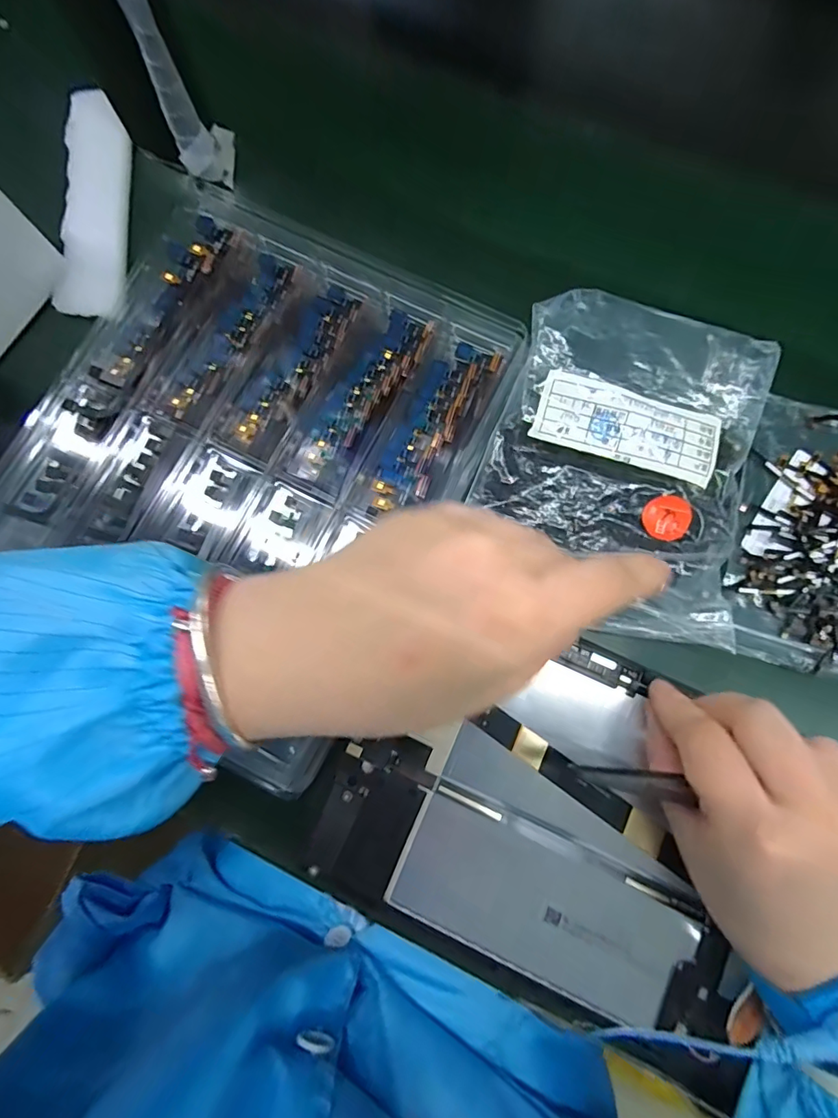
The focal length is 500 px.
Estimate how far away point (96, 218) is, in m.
0.316
